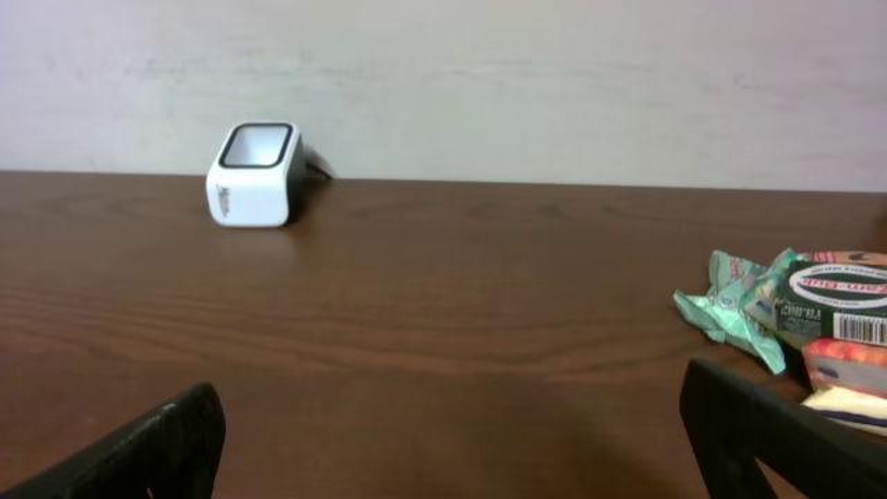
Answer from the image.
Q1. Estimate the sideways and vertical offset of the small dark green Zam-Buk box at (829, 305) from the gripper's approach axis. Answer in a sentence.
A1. It's 24.7 cm to the right and 8.0 cm down.

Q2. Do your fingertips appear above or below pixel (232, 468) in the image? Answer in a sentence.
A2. In the image, the fingertips are above pixel (232, 468).

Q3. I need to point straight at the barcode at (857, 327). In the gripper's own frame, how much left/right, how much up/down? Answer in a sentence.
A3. In the tool frame, pointing the fingers straight at the barcode at (857, 327) calls for a shift of 25.4 cm to the right and 8.6 cm down.

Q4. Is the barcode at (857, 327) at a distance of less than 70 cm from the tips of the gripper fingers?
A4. Yep.

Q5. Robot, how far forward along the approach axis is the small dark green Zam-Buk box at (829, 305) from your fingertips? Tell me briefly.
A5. 17.3 cm from the fingertips.

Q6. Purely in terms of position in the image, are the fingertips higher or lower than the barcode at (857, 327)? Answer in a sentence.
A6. In the image, the fingertips appear lower than the barcode at (857, 327).

